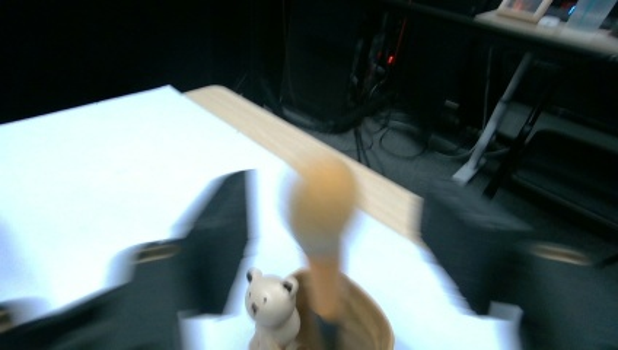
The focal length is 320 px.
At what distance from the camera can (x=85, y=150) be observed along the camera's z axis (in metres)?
0.399

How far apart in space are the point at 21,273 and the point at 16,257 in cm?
2.0

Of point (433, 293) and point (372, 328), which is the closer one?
point (372, 328)

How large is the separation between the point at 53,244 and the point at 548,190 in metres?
0.999

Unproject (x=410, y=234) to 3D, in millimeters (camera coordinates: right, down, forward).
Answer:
(117, 69, 365)

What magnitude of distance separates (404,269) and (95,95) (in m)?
1.245

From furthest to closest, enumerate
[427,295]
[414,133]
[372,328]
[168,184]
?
[414,133] > [168,184] > [427,295] > [372,328]

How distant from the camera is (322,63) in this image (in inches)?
59.74

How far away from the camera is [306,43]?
1458 millimetres

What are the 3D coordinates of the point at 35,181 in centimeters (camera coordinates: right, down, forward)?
(-30.2, 0.8, 34.8)

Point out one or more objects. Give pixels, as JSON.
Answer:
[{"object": "wooden spoon", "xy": [324, 212]}]

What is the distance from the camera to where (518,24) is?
2.939 feet

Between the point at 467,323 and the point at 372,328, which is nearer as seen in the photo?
the point at 372,328

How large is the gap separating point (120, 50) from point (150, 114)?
2.806 feet

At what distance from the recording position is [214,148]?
0.432 meters

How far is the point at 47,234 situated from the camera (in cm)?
29.6

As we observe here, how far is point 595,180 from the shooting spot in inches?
33.44

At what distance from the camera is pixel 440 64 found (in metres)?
1.739
